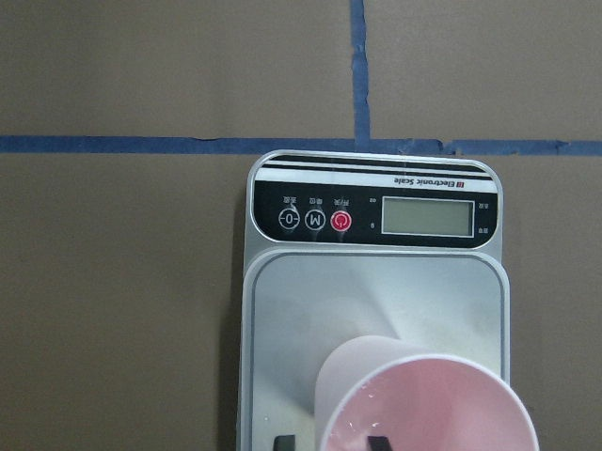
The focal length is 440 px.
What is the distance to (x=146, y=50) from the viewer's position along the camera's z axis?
26.1cm

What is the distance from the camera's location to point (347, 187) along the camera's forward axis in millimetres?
247

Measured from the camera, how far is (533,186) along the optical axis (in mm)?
281

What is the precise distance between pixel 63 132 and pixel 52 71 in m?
0.036

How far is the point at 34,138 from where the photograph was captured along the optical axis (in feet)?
0.830

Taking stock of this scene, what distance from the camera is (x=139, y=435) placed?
0.253 m

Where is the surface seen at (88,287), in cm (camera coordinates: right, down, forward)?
(-12.3, 3.4, 25.3)

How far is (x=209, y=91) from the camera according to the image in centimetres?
26.3

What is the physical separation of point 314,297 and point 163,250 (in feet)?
0.313

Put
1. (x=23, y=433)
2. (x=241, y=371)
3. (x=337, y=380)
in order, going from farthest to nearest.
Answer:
(x=23, y=433) → (x=241, y=371) → (x=337, y=380)

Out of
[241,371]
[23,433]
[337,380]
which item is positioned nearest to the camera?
[337,380]

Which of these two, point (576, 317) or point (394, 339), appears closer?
point (394, 339)

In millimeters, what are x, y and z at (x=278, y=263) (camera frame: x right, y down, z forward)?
(-12, 19, 229)

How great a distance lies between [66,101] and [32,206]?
6.4 cm

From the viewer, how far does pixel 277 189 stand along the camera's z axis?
0.244 metres

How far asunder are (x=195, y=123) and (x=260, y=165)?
0.172 feet

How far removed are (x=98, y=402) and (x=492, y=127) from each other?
0.292 meters

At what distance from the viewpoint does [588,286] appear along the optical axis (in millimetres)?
282

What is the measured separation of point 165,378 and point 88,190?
0.118 metres

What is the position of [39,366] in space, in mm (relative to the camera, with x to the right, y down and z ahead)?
(-150, 80, 250)

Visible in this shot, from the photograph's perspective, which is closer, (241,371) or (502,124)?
(241,371)

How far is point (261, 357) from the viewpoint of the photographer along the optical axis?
0.225 meters

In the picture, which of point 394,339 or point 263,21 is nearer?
point 394,339
